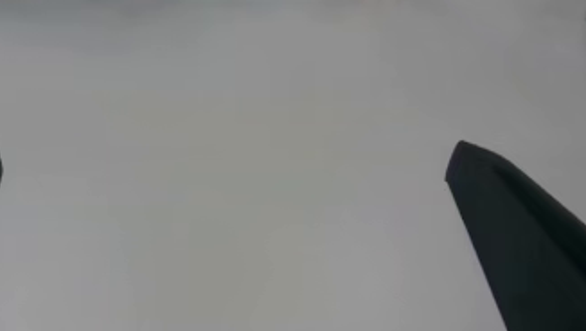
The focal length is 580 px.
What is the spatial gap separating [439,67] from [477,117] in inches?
2.33

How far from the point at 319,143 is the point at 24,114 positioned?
0.185m

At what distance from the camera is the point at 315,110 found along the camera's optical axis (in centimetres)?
38.7

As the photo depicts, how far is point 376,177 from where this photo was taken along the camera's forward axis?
34.8 cm

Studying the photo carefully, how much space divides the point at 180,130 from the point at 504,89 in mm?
227

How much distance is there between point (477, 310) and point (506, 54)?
0.245 metres

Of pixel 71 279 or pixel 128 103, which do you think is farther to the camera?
pixel 128 103

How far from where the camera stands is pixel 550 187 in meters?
0.362

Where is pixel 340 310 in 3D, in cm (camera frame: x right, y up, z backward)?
(2.1, -6.7, -27.4)

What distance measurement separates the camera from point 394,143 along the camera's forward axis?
37.3cm

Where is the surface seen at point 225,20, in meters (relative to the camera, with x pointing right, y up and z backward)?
(-0.055, 0.115, -0.462)

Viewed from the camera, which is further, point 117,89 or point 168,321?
point 117,89

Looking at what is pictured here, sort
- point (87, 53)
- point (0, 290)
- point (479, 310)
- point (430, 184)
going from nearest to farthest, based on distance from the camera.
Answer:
1. point (0, 290)
2. point (479, 310)
3. point (430, 184)
4. point (87, 53)

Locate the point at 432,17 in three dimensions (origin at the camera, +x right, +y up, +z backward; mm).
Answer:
(109, 120, -504)

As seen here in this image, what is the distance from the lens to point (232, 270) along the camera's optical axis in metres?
0.281

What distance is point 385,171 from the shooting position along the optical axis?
351mm

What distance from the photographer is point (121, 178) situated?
0.316m

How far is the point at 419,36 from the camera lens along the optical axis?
1.559 feet

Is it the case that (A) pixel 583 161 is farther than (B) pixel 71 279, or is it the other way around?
(A) pixel 583 161

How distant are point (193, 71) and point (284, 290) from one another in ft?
0.622

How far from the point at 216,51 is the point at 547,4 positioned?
0.294 meters

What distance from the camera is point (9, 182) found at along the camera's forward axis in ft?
0.985

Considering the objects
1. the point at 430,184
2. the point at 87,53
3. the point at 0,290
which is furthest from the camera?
the point at 87,53
